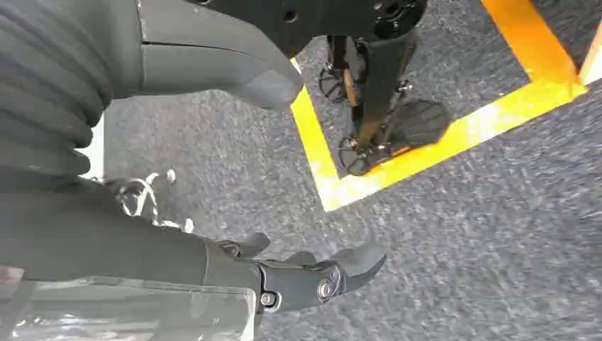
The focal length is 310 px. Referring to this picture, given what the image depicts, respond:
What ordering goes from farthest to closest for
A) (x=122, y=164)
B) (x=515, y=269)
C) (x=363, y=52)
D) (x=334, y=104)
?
(x=122, y=164)
(x=334, y=104)
(x=515, y=269)
(x=363, y=52)

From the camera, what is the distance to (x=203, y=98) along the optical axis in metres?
1.052

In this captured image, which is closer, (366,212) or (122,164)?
(366,212)

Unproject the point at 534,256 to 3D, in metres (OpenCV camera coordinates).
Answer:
(0.389, 0.139, 0.507)

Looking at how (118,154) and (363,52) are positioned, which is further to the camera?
(118,154)

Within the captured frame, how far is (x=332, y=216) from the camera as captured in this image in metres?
0.719

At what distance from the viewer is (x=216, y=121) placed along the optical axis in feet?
3.264

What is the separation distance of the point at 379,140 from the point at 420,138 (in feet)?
0.291

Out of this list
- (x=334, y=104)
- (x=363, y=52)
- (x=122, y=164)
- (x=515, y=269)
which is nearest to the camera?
(x=363, y=52)

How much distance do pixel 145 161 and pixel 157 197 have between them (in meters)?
0.178

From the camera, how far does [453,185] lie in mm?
592

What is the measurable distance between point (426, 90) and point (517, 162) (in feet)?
0.735

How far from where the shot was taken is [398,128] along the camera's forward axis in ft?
2.130

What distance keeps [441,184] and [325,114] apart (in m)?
0.326

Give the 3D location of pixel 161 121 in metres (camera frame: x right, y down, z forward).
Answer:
(-0.531, -0.193, 1.163)

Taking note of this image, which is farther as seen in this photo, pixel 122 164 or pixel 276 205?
pixel 122 164

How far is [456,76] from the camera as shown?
619 millimetres

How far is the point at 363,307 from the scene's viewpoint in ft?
2.110

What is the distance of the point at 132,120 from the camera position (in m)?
1.280

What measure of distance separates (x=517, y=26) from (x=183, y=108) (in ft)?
3.237

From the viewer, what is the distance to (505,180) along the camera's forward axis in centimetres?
54.6

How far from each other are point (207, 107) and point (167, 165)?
0.259 meters

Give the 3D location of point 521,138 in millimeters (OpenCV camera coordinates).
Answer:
(392, -60, 542)
